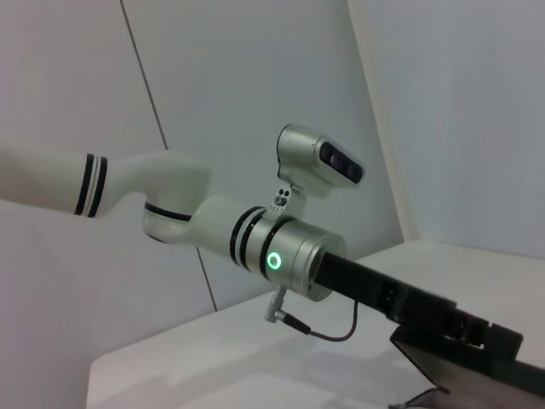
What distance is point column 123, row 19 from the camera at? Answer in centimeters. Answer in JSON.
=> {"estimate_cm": 74.3}
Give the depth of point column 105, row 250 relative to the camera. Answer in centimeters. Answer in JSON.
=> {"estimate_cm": 76.3}
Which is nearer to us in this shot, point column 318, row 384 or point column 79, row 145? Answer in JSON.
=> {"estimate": "point column 318, row 384"}
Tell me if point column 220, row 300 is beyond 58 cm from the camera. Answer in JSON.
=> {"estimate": true}
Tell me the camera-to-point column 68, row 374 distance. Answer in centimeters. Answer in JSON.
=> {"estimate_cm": 75.6}
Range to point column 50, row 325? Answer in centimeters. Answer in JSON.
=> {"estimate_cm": 74.3}
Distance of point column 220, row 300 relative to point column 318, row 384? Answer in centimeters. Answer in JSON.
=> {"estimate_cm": 34.9}
